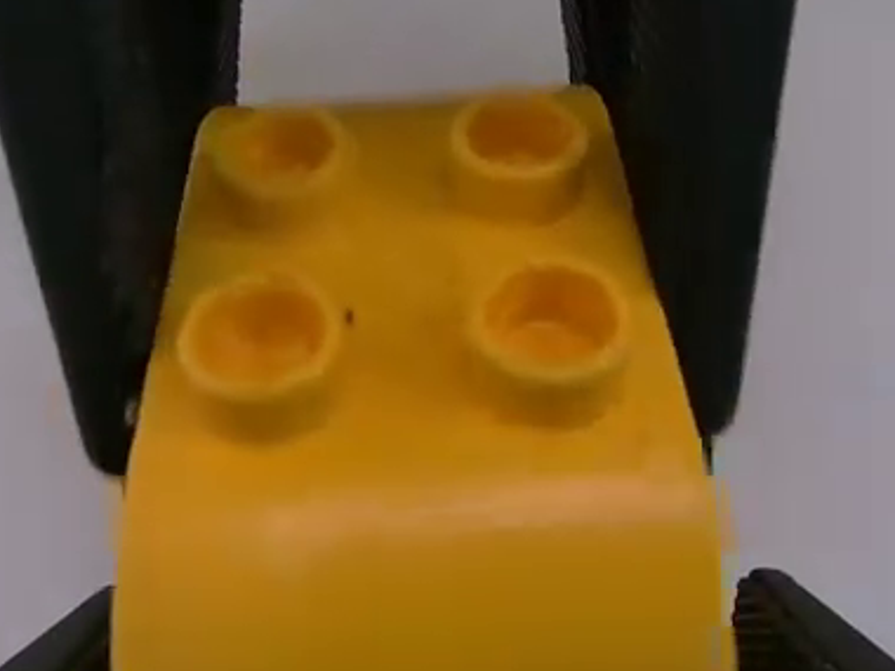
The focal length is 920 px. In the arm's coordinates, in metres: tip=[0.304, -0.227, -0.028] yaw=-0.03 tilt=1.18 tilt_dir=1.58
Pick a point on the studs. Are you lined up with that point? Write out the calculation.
Studs: at (542, 319)
Where the gripper would land if lowered straight down: (444, 629)
Gap right in the picture ≈ 0.011 m
Gap up in the picture ≈ -0.001 m
Picture right, in the arm's axes = (cos(yaw), sin(yaw)) = (cos(-0.03), sin(-0.03)) = (1.000, -0.030)
Picture up, in the arm's axes = (-sin(yaw), cos(yaw)) = (0.030, 1.000)
Move = gap right · picture right + gap up · picture up = 0.011 · (1.000, -0.030) + (-0.001) · (0.030, 1.000) = (0.011, -0.001) m
New position = tip + move = (0.304, -0.227) + (0.011, -0.001) = (0.315, -0.228) m
Length of the move = √(0.011² + (-0.001)²) = 0.011 m
Lined up (within 0.02 m)? 0.011 < 0.02, so yes
